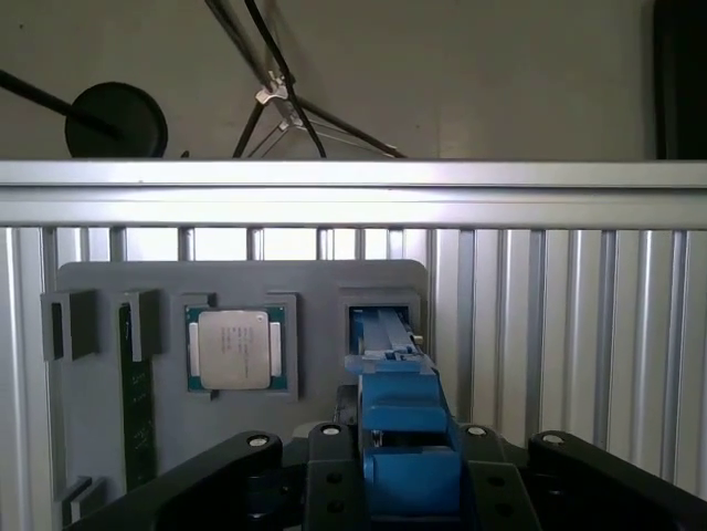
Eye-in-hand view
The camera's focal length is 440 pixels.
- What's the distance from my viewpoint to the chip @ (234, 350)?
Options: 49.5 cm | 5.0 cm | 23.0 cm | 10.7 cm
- 23.0 cm
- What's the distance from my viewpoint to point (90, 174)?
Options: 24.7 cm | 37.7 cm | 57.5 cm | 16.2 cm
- 24.7 cm
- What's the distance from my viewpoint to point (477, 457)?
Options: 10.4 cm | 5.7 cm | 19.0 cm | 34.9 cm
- 10.4 cm
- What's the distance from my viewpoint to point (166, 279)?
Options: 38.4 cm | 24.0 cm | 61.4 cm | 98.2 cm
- 24.0 cm
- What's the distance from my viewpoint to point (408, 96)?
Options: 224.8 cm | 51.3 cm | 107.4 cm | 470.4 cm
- 107.4 cm
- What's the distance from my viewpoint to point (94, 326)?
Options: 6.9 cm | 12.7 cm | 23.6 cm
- 23.6 cm
